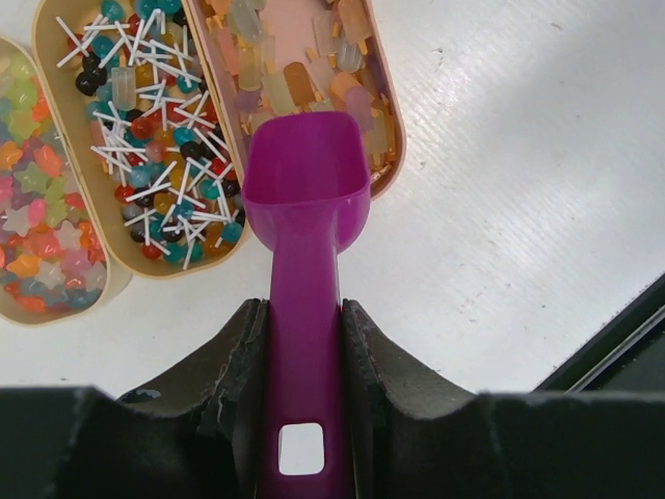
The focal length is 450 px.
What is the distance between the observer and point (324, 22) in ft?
0.942

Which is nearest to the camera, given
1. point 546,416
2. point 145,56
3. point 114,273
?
point 546,416

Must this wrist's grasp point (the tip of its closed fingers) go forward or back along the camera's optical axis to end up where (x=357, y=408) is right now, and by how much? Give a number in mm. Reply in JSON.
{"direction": "back", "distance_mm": 58}

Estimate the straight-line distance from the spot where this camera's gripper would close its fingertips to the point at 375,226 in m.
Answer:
0.180

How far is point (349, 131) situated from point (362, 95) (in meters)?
0.111

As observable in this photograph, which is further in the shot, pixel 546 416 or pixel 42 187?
pixel 42 187

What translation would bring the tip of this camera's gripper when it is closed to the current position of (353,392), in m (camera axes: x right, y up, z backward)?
(0.013, -0.012, 0.049)

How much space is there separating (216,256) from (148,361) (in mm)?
117

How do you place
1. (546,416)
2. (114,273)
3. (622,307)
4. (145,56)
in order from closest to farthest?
(546,416)
(145,56)
(114,273)
(622,307)

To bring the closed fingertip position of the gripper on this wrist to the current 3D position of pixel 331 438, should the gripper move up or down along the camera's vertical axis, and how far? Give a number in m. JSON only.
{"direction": "down", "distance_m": 0.024}

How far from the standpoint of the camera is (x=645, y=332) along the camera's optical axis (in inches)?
13.04

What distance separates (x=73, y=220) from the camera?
12.06 inches

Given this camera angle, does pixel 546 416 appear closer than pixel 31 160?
Yes

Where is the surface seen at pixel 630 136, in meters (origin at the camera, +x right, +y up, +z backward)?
(0.194, 0.073, -0.301)

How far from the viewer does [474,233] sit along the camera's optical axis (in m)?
0.318

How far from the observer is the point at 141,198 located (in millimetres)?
295

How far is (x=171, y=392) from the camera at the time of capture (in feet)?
0.237

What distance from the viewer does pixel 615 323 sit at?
1.075ft

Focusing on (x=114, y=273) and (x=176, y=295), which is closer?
(x=114, y=273)

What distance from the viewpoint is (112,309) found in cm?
34.4

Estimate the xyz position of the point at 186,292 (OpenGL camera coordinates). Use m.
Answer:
(-0.111, -0.033, -0.338)

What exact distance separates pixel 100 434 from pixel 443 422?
0.098 ft

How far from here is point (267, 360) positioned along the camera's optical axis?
120 mm

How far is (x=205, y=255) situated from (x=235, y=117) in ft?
0.313

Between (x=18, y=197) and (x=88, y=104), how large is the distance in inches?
3.26

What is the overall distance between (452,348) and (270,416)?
0.822 ft

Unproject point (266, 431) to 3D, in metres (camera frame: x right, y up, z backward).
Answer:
(-0.016, -0.043, -0.106)
